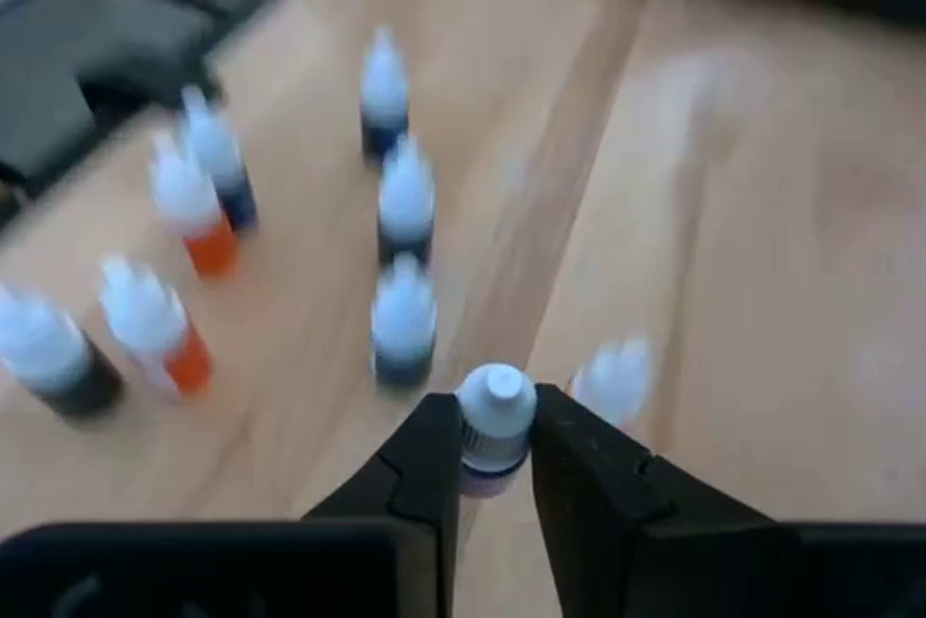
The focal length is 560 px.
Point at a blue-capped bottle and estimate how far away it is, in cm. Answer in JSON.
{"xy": [386, 122], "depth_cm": 20.8}
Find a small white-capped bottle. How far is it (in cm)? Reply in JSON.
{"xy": [153, 332], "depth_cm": 14.1}
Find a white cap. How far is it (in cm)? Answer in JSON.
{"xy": [611, 387], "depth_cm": 13.3}
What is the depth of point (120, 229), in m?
0.199
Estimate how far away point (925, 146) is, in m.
0.263
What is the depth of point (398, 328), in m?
0.145
